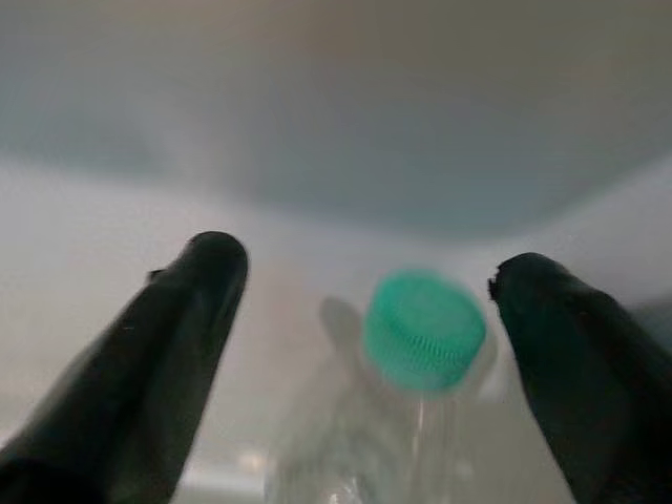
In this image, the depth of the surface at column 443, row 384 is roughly 10.0 centimeters.
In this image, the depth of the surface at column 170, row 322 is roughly 6.5 centimeters.
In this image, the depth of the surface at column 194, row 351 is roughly 7.2 centimeters.
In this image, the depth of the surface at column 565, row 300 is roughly 7.5 centimeters.
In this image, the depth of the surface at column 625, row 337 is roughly 6.5 centimeters.
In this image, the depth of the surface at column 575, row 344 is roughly 7.0 centimeters.
